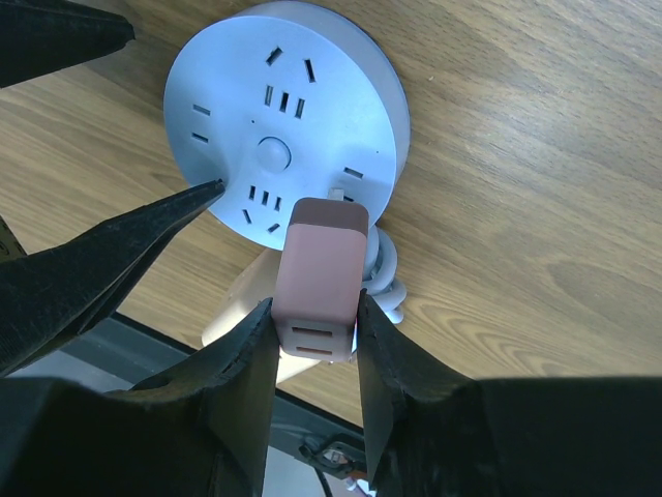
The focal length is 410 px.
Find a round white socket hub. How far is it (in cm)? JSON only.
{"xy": [286, 103], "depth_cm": 15.3}
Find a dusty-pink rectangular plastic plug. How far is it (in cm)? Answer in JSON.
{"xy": [321, 273], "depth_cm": 12.6}
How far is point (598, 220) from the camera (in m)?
0.179
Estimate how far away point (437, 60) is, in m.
0.153
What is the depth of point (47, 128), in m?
0.233
